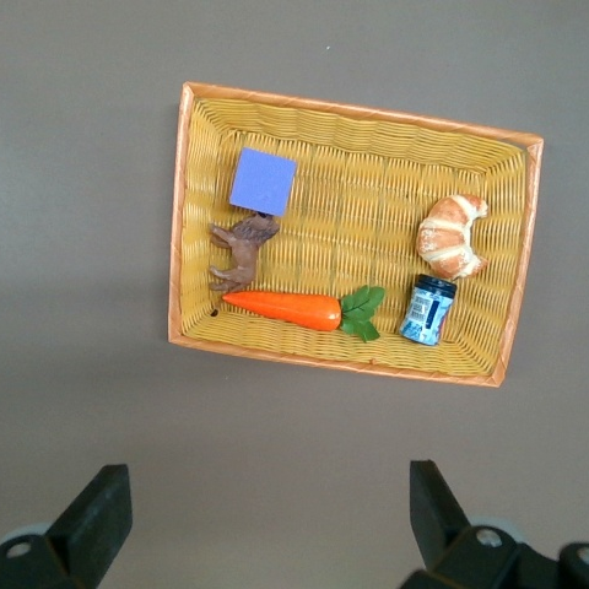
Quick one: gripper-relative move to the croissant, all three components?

right by 7.3 inches; up by 3.3 inches; forward by 15.1 inches

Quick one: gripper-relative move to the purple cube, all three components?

left by 1.1 inches; up by 5.5 inches; forward by 14.1 inches

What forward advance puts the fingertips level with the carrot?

~15.9 inches

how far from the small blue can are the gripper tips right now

~16.5 inches

